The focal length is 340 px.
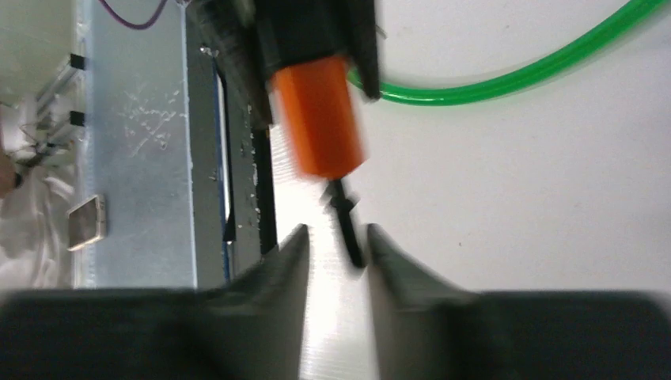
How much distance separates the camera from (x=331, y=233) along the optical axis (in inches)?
11.86

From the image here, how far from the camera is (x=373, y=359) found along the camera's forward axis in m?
0.27

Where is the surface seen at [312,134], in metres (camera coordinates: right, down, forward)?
(-0.006, -0.013, 0.081)

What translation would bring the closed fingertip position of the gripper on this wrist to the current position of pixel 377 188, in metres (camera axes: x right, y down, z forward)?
(0.032, -0.019, 0.126)

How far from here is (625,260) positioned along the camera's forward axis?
181mm

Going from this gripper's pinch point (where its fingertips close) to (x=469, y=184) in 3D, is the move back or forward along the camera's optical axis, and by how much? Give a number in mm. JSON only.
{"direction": "forward", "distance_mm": 83}

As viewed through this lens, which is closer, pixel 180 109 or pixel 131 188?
pixel 180 109

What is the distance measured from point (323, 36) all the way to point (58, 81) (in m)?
0.94

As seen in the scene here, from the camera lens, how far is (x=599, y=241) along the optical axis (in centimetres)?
18.8

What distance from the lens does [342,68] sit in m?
0.08

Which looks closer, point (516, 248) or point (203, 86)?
point (516, 248)

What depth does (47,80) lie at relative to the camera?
79.1cm

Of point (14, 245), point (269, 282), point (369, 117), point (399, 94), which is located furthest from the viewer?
point (14, 245)

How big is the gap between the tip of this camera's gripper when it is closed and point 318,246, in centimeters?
16.5

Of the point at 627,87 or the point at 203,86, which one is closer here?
the point at 627,87

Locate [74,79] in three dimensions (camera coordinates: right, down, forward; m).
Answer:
(-0.557, -0.234, 0.711)

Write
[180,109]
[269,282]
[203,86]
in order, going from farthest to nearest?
[180,109]
[203,86]
[269,282]

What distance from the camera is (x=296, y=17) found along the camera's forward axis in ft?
0.24

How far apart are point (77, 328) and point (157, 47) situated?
580mm

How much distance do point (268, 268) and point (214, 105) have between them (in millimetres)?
361

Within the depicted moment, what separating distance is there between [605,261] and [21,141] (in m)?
1.11

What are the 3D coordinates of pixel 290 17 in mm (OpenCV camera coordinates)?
(-10, -38, 74)

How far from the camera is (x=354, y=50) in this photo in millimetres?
85

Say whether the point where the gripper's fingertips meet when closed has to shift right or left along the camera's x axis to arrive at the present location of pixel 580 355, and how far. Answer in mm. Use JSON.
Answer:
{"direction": "right", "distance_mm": 23}

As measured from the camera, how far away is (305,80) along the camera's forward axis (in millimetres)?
78

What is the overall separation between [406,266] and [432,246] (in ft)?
0.52

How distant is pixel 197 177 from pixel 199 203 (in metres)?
0.03
